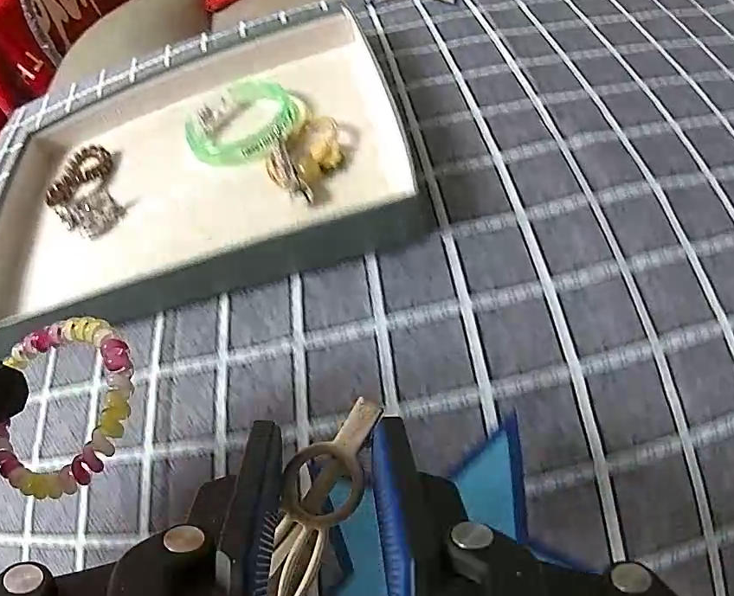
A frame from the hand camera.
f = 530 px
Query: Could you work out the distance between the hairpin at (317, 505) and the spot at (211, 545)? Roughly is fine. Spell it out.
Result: forty-five millimetres
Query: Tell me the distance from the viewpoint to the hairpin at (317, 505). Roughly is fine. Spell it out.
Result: one hundred eighteen millimetres
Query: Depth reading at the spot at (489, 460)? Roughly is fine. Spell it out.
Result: one hundred ninety-nine millimetres
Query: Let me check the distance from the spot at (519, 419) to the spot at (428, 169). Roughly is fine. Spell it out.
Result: one hundred forty-eight millimetres
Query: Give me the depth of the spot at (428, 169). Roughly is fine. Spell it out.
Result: two hundred eighty-nine millimetres
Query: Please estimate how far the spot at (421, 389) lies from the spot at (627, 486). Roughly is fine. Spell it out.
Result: ninety-five millimetres
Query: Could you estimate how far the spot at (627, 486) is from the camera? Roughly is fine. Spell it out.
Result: one hundred eighty millimetres
